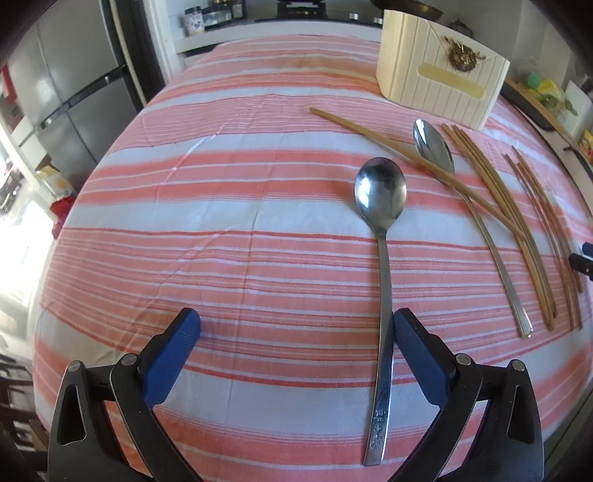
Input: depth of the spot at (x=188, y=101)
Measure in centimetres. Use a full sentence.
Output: The spot at (x=188, y=101) has a depth from the camera of 23.4 cm.
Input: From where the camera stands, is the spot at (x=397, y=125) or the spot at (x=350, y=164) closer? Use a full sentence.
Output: Looking at the spot at (x=397, y=125) and the spot at (x=350, y=164), what sits nearer the lens is the spot at (x=350, y=164).
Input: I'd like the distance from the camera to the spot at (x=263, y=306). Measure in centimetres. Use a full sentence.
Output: Seen from the camera, the spot at (x=263, y=306) lies at a depth of 11.3 cm.
